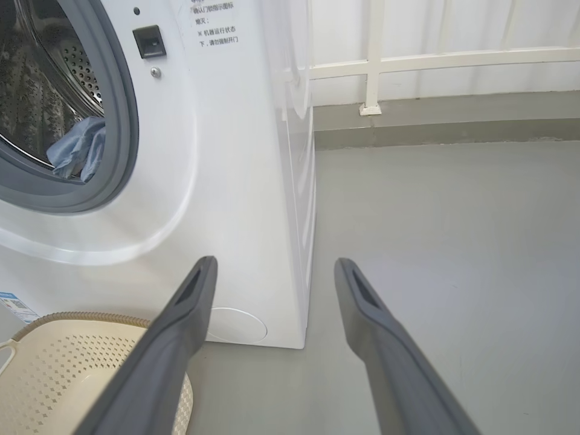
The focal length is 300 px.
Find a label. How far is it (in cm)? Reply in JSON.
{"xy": [211, 22], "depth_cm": 19.7}
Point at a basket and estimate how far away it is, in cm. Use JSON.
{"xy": [71, 348], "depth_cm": 47.1}
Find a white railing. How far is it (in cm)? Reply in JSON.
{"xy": [423, 61], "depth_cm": 87.7}
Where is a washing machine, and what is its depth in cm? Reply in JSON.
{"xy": [186, 68], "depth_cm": 22.6}
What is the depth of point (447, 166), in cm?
84.8
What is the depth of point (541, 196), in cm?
69.3
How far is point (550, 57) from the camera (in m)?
0.83
